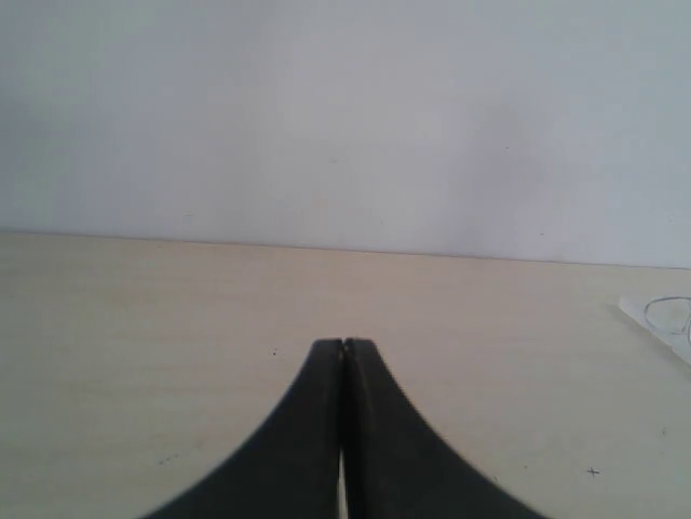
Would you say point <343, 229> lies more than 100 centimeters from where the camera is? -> No.
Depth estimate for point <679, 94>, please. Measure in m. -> Roughly 0.718 meters from the viewpoint.
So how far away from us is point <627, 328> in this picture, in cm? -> It's roughly 64.0 centimeters from the lens.
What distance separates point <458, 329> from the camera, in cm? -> Roughly 57.5 centimeters.
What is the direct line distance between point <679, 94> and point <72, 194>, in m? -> roughly 0.780 meters
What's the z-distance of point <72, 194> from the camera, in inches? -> It's about 24.3 inches away.
